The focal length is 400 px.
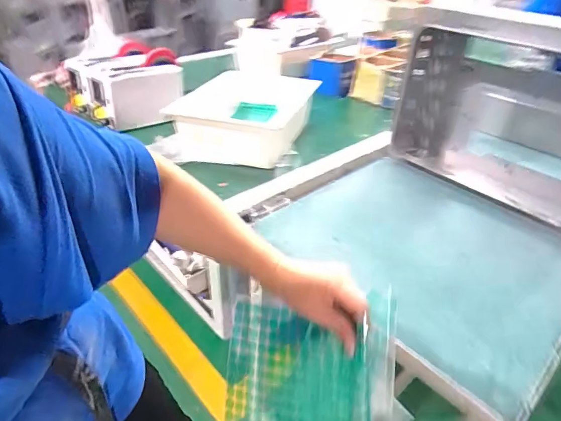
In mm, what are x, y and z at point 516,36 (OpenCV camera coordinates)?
(466, -343, 779)

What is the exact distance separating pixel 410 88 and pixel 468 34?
231mm

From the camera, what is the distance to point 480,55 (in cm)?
84.1

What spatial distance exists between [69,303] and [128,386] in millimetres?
280

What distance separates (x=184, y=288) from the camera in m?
1.018

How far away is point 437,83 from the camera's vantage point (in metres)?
0.955

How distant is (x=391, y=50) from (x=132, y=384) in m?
1.330

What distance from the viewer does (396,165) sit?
959 millimetres

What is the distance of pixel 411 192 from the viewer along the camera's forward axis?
2.897 ft

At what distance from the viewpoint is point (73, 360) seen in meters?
0.407

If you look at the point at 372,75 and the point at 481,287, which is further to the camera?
the point at 372,75

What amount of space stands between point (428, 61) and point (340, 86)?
454 millimetres

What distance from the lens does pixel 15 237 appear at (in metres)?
0.215

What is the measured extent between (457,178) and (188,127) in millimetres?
650

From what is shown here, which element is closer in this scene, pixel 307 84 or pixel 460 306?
pixel 460 306

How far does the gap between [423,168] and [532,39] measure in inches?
12.85

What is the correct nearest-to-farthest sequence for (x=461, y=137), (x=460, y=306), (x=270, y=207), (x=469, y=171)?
(x=460, y=306) → (x=270, y=207) → (x=469, y=171) → (x=461, y=137)

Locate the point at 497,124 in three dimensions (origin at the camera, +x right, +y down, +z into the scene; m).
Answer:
(0.569, -0.224, 1.033)

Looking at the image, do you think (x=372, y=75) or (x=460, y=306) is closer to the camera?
(x=460, y=306)

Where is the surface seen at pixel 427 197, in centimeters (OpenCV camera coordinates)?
(32.1, -2.8, 86.5)

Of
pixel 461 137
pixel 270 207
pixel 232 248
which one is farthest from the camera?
pixel 461 137

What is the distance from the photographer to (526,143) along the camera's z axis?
1.050 m

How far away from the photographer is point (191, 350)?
1406 mm
